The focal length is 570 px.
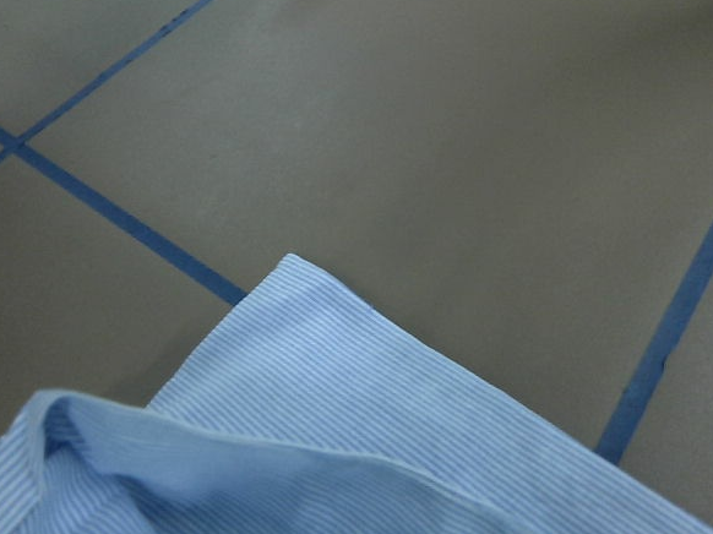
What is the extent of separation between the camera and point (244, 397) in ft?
0.795

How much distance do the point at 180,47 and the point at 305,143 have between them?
15.2 cm

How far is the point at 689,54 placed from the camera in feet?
1.110

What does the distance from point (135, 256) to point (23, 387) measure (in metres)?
0.084

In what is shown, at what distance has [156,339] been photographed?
0.915 feet

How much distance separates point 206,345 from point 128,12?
1.073ft

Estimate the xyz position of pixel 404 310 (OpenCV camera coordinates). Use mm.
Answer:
(23, 21, 268)

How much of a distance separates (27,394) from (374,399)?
0.170m

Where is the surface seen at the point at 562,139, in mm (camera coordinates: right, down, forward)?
(115, -71, 315)

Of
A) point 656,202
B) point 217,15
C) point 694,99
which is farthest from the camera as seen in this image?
point 217,15

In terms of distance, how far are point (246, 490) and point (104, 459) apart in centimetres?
5.3

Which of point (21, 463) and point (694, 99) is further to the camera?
point (694, 99)

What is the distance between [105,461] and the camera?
0.204 meters

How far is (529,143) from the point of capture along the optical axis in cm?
31.7

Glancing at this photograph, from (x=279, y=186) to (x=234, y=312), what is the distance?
89 millimetres

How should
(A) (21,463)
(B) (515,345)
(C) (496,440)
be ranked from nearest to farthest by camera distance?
(A) (21,463), (C) (496,440), (B) (515,345)

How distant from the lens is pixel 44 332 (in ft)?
0.954

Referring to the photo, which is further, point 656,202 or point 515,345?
point 656,202

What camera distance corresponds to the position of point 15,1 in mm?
492

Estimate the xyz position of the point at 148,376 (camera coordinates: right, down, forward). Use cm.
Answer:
(-9.8, 5.2, 26.7)

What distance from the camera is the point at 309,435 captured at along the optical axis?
0.228m

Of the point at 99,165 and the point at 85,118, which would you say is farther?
the point at 85,118

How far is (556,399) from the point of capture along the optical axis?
234mm
